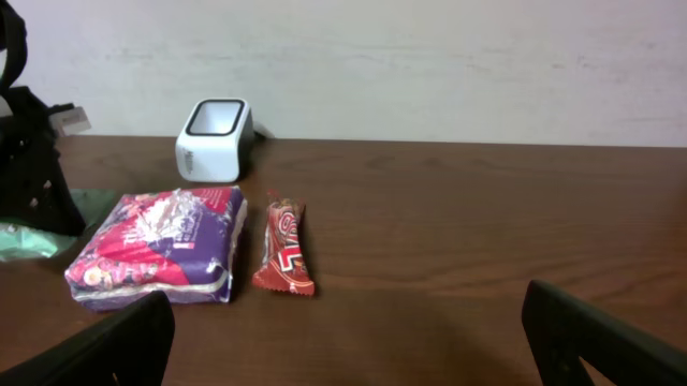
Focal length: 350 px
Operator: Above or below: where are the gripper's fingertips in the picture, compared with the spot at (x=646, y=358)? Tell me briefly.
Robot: The gripper's fingertips appear above the spot at (x=646, y=358) in the picture.
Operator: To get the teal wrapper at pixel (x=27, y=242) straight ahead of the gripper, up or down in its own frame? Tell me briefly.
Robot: The gripper should go down.
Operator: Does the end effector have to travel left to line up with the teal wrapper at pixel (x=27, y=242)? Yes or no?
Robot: yes
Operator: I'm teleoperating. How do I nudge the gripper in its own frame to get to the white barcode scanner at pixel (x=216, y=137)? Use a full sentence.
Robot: The gripper should go 16.7 centimeters left, 5.5 centimeters down and 37.7 centimeters forward.
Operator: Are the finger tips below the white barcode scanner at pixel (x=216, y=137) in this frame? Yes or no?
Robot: Yes.
